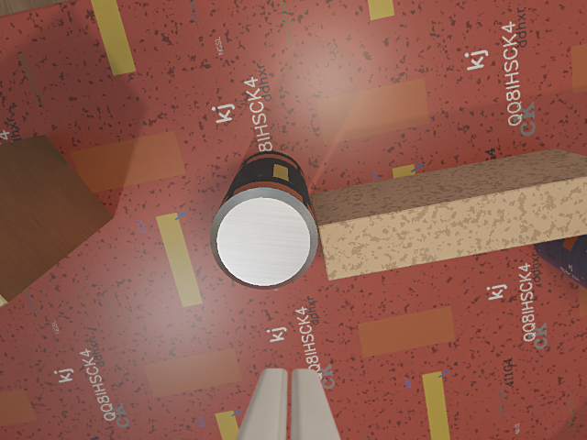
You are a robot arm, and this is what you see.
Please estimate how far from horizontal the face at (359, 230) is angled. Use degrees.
0
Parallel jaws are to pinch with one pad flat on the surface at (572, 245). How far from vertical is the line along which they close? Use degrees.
90
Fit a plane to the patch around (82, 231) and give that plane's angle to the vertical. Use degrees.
0
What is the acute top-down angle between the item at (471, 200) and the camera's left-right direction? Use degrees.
11
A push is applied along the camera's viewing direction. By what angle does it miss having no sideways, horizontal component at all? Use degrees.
16
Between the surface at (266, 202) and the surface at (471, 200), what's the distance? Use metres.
0.13
